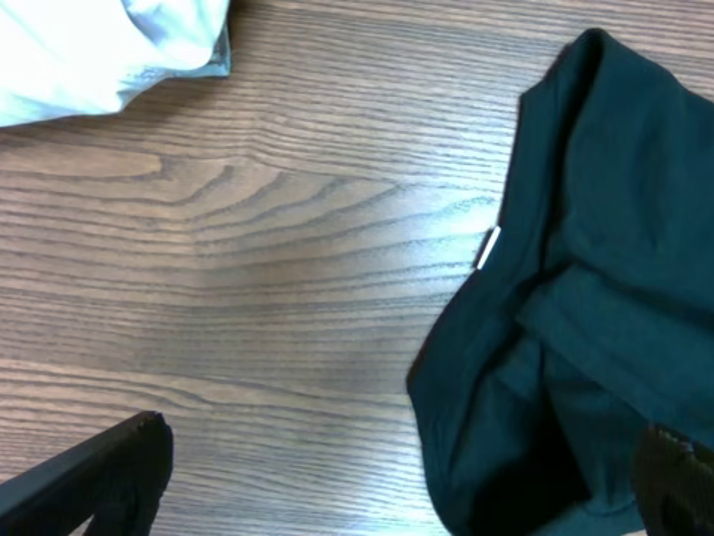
Estimate the camera's range to the point at (79, 219).
285 mm
Report the depth value at the point at (412, 225).
273 mm
What is the true 3D distance from the point at (234, 447) to the point at (79, 219)?
155 mm
Range to the point at (226, 477)?
285 mm
Estimate the distance between the camera and the point at (33, 463).
292 mm
